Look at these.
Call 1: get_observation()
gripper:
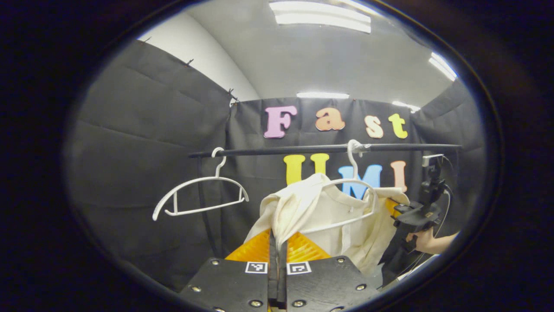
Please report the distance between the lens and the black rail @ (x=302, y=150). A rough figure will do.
~32 cm
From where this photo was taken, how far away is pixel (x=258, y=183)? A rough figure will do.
~101 cm
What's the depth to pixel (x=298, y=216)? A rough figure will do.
~12 cm
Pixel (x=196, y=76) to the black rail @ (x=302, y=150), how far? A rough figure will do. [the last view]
~117 cm
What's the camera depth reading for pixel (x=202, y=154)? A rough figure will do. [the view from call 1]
~42 cm
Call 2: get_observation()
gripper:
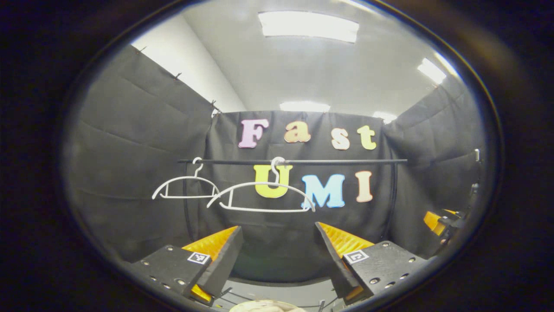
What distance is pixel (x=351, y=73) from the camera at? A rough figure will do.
~162 cm
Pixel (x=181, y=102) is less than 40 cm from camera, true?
No
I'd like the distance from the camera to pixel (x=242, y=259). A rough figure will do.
~89 cm
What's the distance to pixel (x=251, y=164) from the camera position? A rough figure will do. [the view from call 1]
~105 cm
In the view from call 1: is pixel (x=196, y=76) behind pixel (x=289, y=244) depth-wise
Yes
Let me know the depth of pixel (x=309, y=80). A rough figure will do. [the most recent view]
~205 cm
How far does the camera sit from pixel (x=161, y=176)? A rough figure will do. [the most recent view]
~74 cm
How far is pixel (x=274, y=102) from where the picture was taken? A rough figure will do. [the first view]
~120 cm
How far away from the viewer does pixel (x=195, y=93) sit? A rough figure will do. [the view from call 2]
~110 cm
